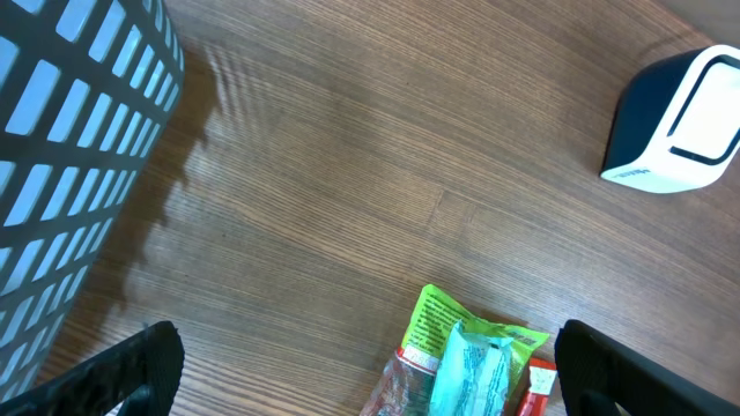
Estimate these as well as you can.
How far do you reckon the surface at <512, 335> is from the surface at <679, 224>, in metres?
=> around 0.238 metres
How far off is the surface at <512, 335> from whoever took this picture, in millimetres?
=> around 356 millimetres
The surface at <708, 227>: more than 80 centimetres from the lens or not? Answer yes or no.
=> no
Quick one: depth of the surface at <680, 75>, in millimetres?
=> around 313 millimetres
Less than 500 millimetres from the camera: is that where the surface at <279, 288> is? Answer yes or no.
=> yes
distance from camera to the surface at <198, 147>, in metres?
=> around 0.313 metres
